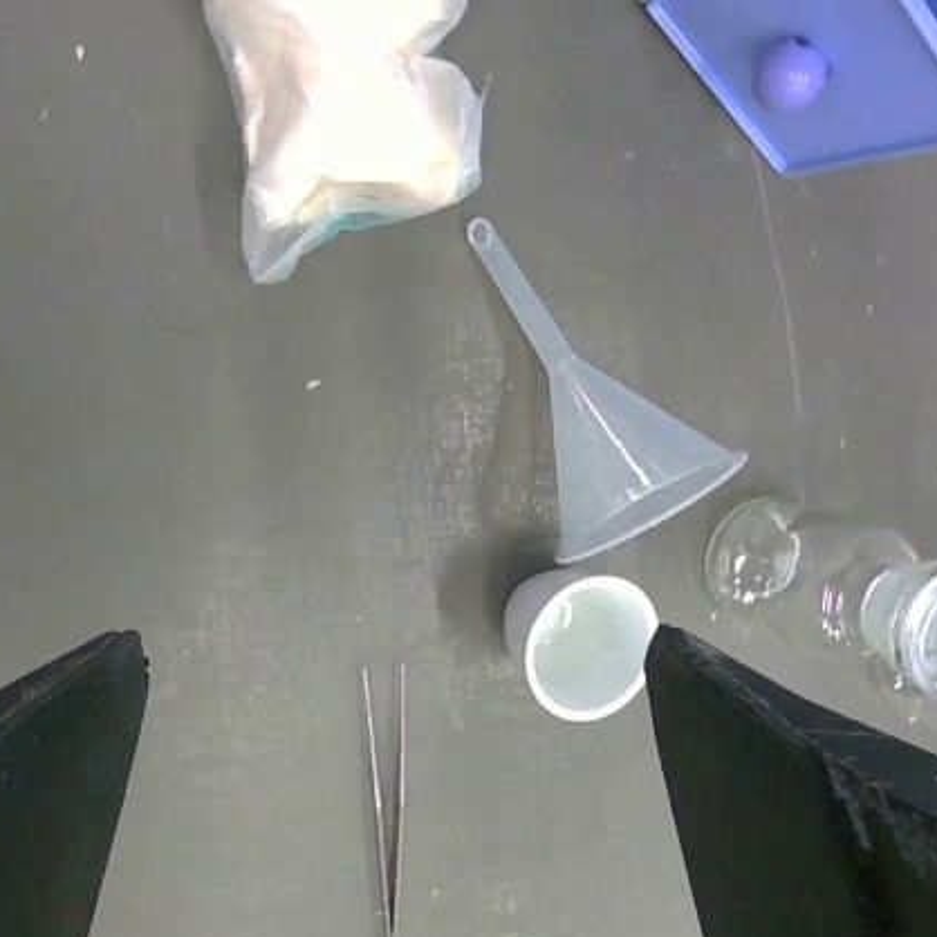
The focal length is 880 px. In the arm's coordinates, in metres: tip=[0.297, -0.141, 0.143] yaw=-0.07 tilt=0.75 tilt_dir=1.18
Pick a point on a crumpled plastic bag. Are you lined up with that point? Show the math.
Crumpled plastic bag: pixel (339, 113)
Spot straight below the gripper: (279, 535)
Offset right in the image ≈ 0.010 m
Offset up in the image ≈ 0.111 m
Image right, in the arm's axes = (cos(yaw), sin(yaw)) = (cos(-0.07), sin(-0.07)) = (0.998, -0.070)
Image up, in the arm's axes = (-sin(yaw), cos(yaw)) = (0.070, 0.998)
Move = offset right * image right + offset up * image up = 0.010 * (0.998, -0.070) + 0.111 * (0.070, 0.998) = (0.018, 0.110) m
Target = tip + move = (0.297, -0.141) + (0.018, 0.110) = (0.315, -0.031) m
Length of the move = sqrt(0.018^2 + 0.110^2) = 0.111 m
Lined up (within 0.02 m)? 0.111 >= 0.02, so no
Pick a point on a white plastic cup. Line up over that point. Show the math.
White plastic cup: pixel (581, 646)
Spot straight below the gripper: (279, 535)
Offset right in the image ≈ 0.091 m
Offset up in the image ≈ -0.037 m
Image right, in the arm's axes = (cos(yaw), sin(yaw)) = (cos(-0.07), sin(-0.07)) = (0.998, -0.070)
Image up, in the arm's axes = (-sin(yaw), cos(yaw)) = (0.070, 0.998)
Move = offset right * image right + offset up * image up = 0.091 * (0.998, -0.070) + (-0.037) * (0.070, 0.998) = (0.088, -0.043) m
Target = tip + move = (0.297, -0.141) + (0.088, -0.043) = (0.385, -0.184) m
Length of the move = sqrt(0.088^2 + (-0.043)^2) = 0.098 m
Lined up before moving (within 0.02 m)? 0.098 >= 0.02, so no
